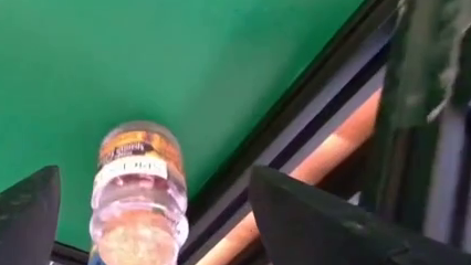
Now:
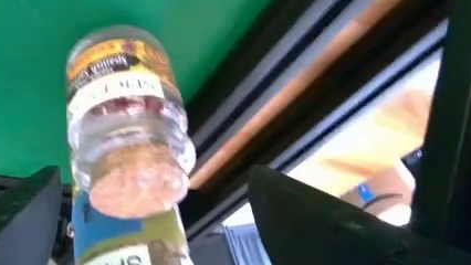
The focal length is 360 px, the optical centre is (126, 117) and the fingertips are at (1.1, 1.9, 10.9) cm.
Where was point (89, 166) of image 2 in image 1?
[101, 224]
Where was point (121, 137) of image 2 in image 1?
[129, 203]
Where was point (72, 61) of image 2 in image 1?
[104, 144]
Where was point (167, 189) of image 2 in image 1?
[161, 251]
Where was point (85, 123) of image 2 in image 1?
[105, 190]
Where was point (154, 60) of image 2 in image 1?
[166, 149]
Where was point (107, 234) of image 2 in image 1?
out of view
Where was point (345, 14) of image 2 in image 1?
[327, 127]
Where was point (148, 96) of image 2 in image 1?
[156, 176]
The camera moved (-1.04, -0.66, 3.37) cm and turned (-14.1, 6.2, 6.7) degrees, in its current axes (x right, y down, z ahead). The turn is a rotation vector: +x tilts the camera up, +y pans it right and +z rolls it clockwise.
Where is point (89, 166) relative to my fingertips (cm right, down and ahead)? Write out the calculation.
In image 1: (101, 224)
Lens distortion: small
Without the rotation = (101, 224) rotated by (14.1, -6.2, -6.7) degrees = (70, 138)
Disparity in y = 138 - 166 = -28 px
Pixels from centre = 138 - 117 = 21 px
Depth = (focal length * move down - pixels from centre * move ahead) / disparity = (360 * (-0.66) - 21 * 3.37) / (-28) = (-237.6 - 70.77) / (-28) = -308.37 / (-28) = 11.0 cm
Right of the camera = (x - centre x) * depth / focal length = (89 - 126) * 11.0 / 360 = -1.1 cm
Down from the camera = (y - centre y) * depth / focal length = (166 - 117) * 11.0 / 360 = 1.5 cm
From the fingertips = (right, down, depth) - fingertips = (-1.1, 1.5, 11.0) - (1.1, 1.9, 10.9) = (-2.2, -0.4, 0.1) cm
If I closed now, would that point be between the fingertips? maybe
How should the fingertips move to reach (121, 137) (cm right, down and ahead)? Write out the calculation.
In image 1: (129, 203)
Lens distortion: small
Without the rotation = (129, 203) rotated by (14.1, -6.2, -6.7) degrees = (95, 114)
Disparity in x = 95 - 121 = -26 px
Pixels from centre = 95 - 126 = -31 px
Depth = (focal length * move right - pixels from centre * move ahead) / disparity = (360 * (-1.04) - (-31) * 3.37) / (-26) = (-374.4 - (-104.47)) / (-26) = -269.93 / (-26) = 10.4 cm
Right of the camera = (x - centre x) * depth / focal length = (121 - 126) * 10.4 / 360 = -0.1 cm
Down from the camera = (y - centre y) * depth / focal length = (137 - 117) * 10.4 / 360 = 0.6 cm
From the fingertips = (right, down, depth) - fingertips = (-0.1, 0.6, 10.4) - (1.1, 1.9, 10.9) = (-1.2, -1.3, -0.5) cm
If I closed now, would that point be between the fingertips? maybe
